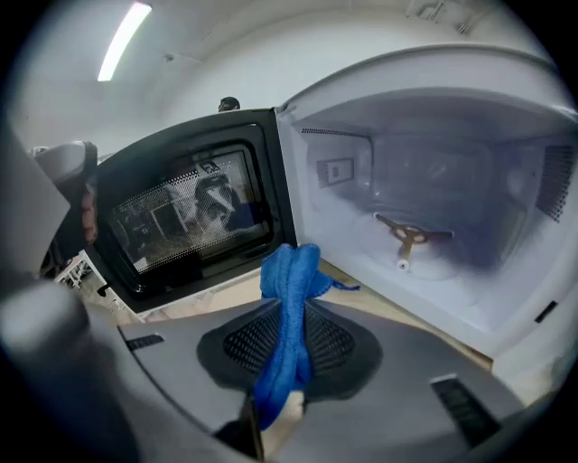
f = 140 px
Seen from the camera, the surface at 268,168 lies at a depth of 0.180 meters.
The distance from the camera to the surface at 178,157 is 0.124 meters.
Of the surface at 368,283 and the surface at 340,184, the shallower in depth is the surface at 368,283.
